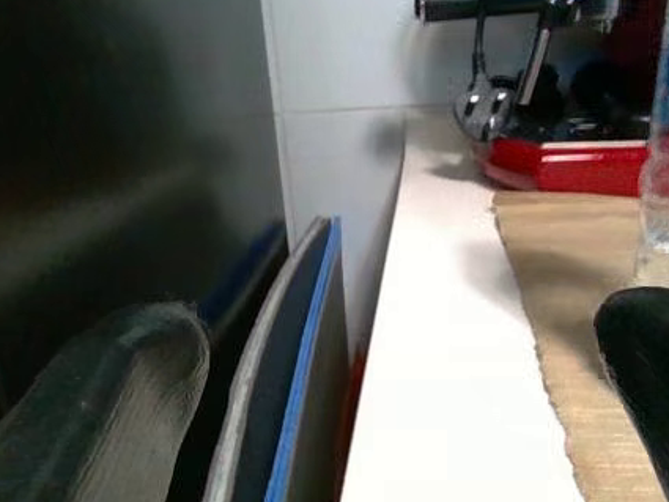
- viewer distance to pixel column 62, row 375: 71 millimetres
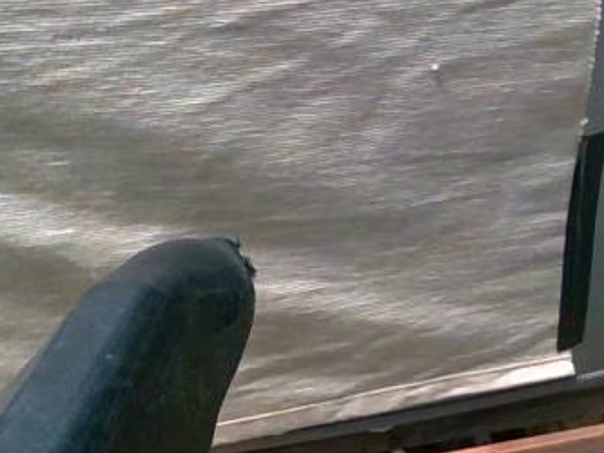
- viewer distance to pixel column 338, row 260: 331 millimetres
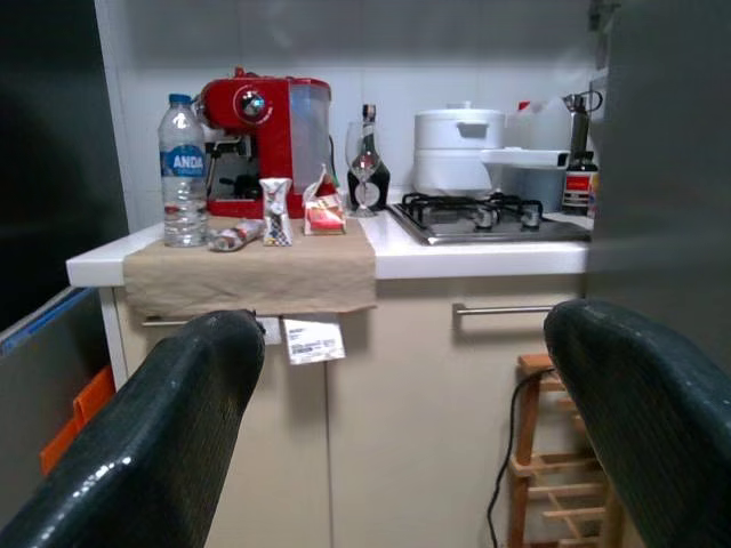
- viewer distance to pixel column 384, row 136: 1111 millimetres
